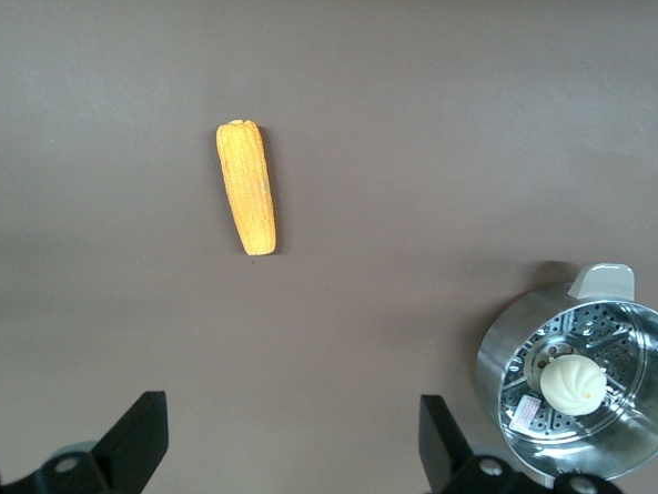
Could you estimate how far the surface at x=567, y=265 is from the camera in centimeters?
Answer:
55.6 cm
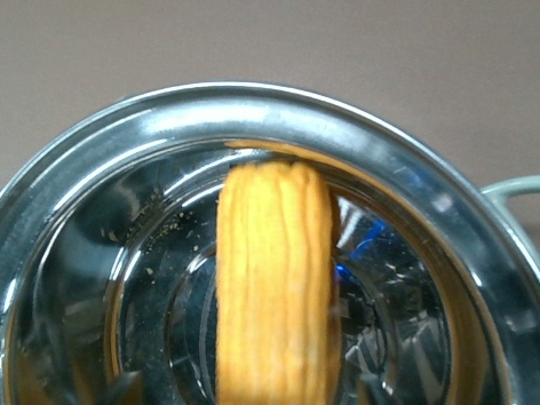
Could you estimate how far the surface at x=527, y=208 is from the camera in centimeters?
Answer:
24.7 cm
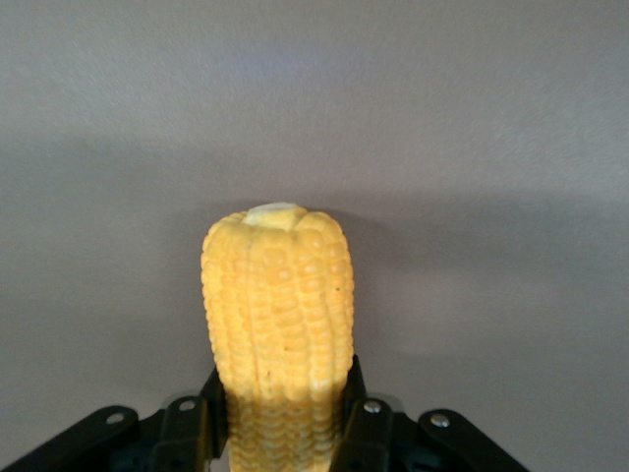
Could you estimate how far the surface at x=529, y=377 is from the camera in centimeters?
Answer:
16.4 cm
